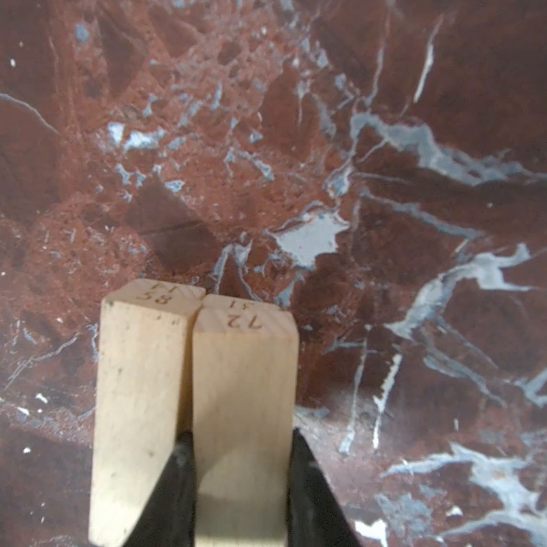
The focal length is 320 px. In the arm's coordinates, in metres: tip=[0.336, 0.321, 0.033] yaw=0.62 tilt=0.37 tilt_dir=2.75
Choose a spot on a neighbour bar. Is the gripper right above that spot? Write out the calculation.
Neighbour bar: pixel (137, 395)
Spot straight below the gripper: (233, 446)
Offset right in the image ≈ -0.024 m
Offset up in the image ≈ 0.017 m
Image right, in the arm's axes = (cos(yaw), sin(yaw)) = (cos(0.62), sin(0.62)) = (0.814, 0.581)
Image up, in the arm's axes = (-sin(yaw), cos(yaw)) = (-0.581, 0.814)
Move = offset right × image right + offset up × image up = -0.024 × (0.814, 0.581) + 0.017 × (-0.581, 0.814) = (-0.029, 0.000) m
Goal = tip + move = (0.336, 0.321) + (-0.029, 0.000) = (0.307, 0.321) m
Length of the move = √((-0.029)² + 0.000²) = 0.029 m
Lined up (within 0.02 m)? 0.029 ≥ 0.02, so no
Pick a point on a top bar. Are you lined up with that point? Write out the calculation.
Top bar: pixel (244, 370)
Spot straight below the gripper: (233, 446)
Offset right in the image ≈ 0.006 m
Offset up in the image ≈ 0.029 m
Image right, in the arm's axes = (cos(yaw), sin(yaw)) = (cos(0.62), sin(0.62)) = (0.814, 0.581)
Image up, in the arm's axes = (-sin(yaw), cos(yaw)) = (-0.581, 0.814)
Move = offset right × image right + offset up × image up = 0.006 × (0.814, 0.581) + 0.029 × (-0.581, 0.814) = (-0.012, 0.027) m
Goal = tip + move = (0.336, 0.321) + (-0.012, 0.027) = (0.324, 0.348) m
Length of the move = √((-0.012)² + 0.027²) = 0.030 m
Lined up (within 0.02 m)? 0.030 ≥ 0.02, so no
